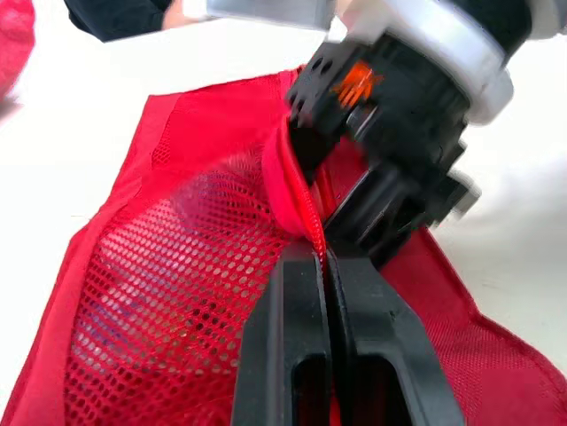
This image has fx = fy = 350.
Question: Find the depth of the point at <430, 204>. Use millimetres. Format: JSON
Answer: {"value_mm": 110}

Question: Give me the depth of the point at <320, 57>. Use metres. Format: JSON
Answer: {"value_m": 0.114}

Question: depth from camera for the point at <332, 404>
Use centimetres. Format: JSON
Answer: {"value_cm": 6.2}

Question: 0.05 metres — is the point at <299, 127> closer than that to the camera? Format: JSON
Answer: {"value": false}

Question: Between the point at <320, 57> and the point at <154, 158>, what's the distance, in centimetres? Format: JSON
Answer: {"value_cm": 16.7}

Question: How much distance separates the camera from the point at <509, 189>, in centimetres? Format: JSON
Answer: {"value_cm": 17.8}

